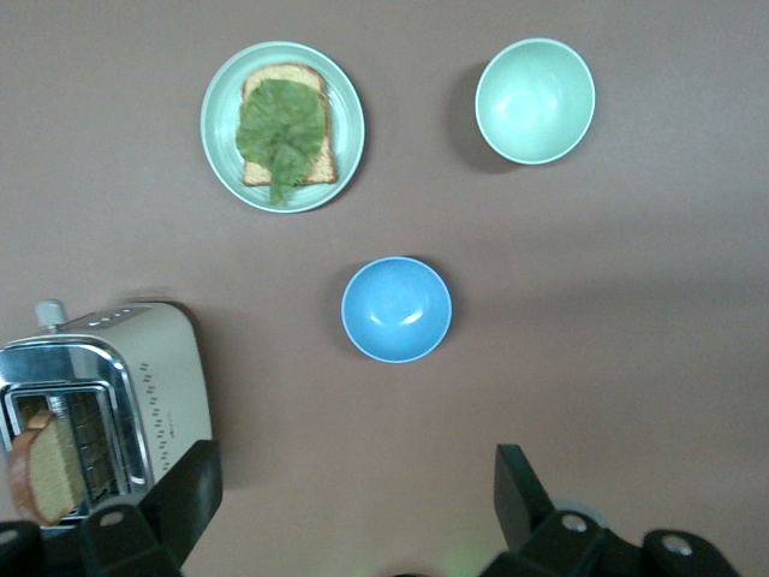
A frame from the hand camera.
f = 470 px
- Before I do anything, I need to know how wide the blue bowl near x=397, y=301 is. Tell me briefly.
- It measures about 14.0 cm.
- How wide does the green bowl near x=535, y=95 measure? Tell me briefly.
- 13.3 cm, roughly.
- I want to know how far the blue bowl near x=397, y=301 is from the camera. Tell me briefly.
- 61.6 cm or so.
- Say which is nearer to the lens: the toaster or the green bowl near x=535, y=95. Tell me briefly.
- The toaster is closer.
